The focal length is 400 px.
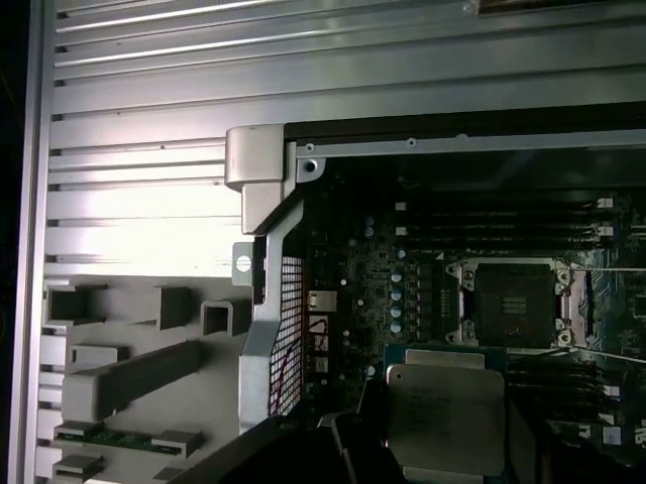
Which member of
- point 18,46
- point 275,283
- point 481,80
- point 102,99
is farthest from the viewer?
point 18,46

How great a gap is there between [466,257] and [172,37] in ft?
1.21

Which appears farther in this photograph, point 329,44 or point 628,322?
point 329,44

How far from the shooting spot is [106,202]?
424mm

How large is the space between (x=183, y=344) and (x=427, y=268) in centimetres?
22.7

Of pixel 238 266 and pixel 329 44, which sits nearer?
pixel 238 266

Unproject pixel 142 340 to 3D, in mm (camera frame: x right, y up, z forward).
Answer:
(-177, -90, 394)

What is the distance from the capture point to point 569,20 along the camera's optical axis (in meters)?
0.33

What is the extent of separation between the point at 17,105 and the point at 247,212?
1.516ft

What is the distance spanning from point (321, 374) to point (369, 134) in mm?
209

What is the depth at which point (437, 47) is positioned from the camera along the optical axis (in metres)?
0.35

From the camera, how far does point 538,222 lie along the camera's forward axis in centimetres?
31.0

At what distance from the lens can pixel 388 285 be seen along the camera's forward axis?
33.2cm

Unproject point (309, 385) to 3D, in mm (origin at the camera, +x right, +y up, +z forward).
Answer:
(-9, -108, 317)

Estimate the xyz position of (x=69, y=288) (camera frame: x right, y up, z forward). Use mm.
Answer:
(-238, -37, 375)

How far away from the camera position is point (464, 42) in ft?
1.14

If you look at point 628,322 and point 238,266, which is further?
point 628,322

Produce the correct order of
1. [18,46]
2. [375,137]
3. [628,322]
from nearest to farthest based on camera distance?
1. [375,137]
2. [628,322]
3. [18,46]

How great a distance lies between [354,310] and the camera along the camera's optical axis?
0.34 metres

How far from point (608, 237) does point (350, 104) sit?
0.772 ft

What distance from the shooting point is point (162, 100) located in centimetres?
41.4

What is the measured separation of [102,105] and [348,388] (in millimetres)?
391

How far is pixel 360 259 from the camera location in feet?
1.11
